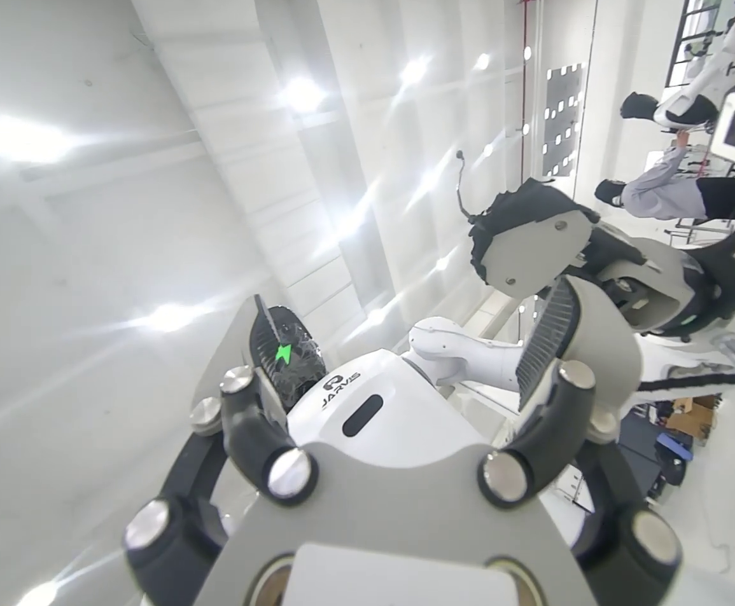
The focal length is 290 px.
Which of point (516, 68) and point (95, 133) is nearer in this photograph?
point (95, 133)

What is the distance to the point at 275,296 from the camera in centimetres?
326.0

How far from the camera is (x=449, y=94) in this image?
3.978m

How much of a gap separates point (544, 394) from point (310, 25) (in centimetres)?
375.1

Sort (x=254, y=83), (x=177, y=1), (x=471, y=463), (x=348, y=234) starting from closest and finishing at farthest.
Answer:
(x=471, y=463) → (x=177, y=1) → (x=254, y=83) → (x=348, y=234)

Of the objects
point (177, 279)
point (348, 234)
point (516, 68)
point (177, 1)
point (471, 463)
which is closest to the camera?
point (471, 463)

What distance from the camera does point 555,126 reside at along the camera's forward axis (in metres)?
5.536

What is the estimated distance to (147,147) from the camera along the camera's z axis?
7.571 ft

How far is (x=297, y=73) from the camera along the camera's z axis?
2.658 m

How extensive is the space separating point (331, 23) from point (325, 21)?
0.112m

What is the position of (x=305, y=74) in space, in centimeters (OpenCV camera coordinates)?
(-61.1, -230.5, 271.4)

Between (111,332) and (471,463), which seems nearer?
(471,463)

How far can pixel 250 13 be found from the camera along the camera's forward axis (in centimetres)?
201.6

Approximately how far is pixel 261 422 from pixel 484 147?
6342mm

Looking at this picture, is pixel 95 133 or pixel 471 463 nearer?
pixel 471 463

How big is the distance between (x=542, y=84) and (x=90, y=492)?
29.235 ft

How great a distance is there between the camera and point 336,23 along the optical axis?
104.59 inches

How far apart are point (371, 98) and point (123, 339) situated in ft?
11.193

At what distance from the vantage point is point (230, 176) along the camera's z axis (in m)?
2.402

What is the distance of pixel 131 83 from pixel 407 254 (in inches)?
136.54

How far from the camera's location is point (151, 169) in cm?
237.6

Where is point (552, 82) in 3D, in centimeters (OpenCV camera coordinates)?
(386.5, -461.9, 505.3)

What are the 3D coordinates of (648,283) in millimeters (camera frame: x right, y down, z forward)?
(160, -11, 143)
